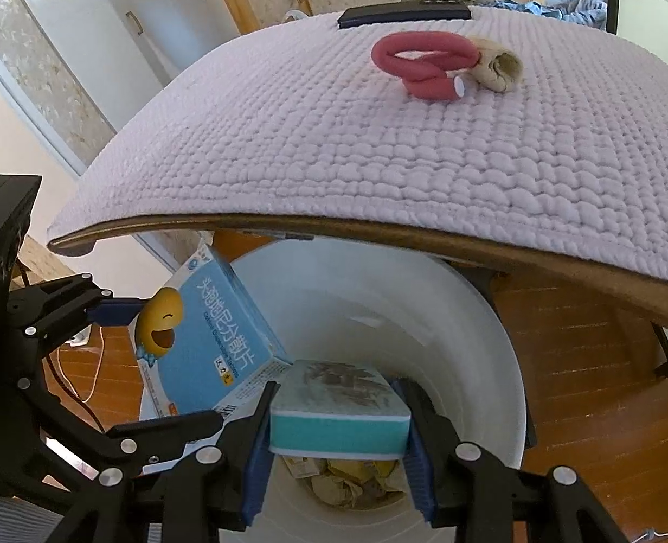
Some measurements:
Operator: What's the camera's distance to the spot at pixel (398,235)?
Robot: 135 millimetres from the camera.
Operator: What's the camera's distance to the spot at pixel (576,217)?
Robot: 113 millimetres from the camera.
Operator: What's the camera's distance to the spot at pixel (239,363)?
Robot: 136 millimetres from the camera.
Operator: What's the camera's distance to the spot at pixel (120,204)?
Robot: 220 millimetres from the camera.
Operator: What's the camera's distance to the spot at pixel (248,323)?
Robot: 145 millimetres from the camera.
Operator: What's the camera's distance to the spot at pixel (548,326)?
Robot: 830 millimetres from the camera.
